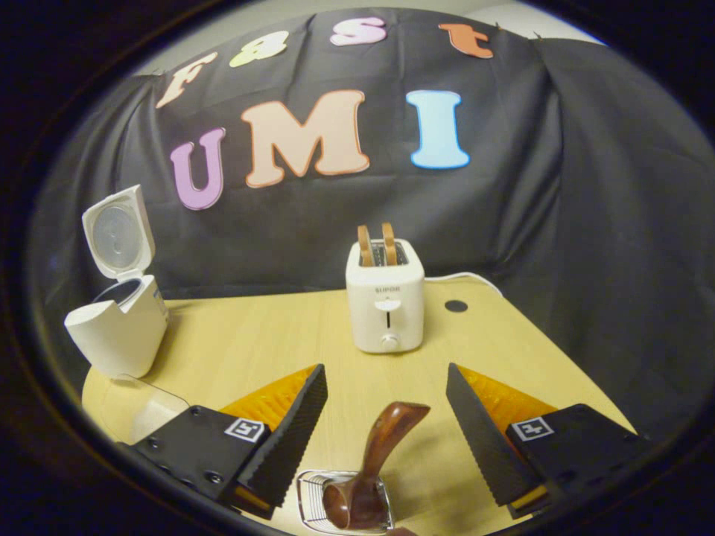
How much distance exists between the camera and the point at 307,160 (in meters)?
0.597

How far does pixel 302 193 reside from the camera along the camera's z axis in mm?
633

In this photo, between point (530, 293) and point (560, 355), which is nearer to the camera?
point (560, 355)

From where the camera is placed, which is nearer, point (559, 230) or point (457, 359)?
point (457, 359)

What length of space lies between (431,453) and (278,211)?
70.8 centimetres

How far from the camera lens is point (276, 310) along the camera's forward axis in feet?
1.837

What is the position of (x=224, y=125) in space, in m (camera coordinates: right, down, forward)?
(-0.448, -0.509, 0.541)

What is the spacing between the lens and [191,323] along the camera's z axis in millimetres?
511

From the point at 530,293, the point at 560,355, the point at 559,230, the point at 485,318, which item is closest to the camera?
the point at 560,355

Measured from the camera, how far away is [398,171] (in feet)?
1.955

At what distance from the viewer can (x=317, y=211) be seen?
0.651 m

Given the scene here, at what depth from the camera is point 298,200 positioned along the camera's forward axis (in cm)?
64.0

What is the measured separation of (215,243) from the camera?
67.4 cm

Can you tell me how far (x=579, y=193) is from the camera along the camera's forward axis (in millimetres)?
457

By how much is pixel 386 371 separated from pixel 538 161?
76.5cm

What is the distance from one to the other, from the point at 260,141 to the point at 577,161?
3.197 ft

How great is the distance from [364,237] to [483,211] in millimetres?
400

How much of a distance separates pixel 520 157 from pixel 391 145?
1.272 ft

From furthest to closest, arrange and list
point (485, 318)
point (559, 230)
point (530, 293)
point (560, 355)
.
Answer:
point (530, 293), point (559, 230), point (485, 318), point (560, 355)

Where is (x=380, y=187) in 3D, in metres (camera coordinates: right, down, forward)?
(0.056, -0.247, 0.618)

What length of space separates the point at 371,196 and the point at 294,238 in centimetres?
25.7

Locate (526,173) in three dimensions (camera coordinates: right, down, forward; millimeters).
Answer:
(488, -329, 531)

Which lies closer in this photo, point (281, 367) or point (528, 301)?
point (281, 367)
